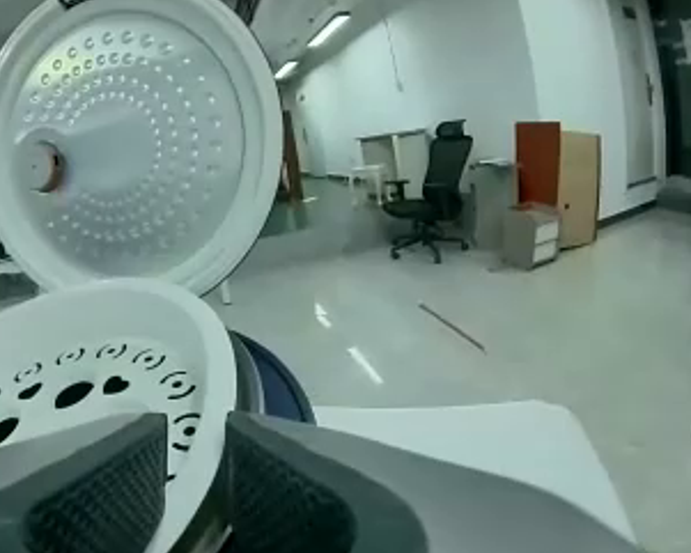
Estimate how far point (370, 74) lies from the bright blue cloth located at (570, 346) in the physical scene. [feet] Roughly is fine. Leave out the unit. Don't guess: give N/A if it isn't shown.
N/A
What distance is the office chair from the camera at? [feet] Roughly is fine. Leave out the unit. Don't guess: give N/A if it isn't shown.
10
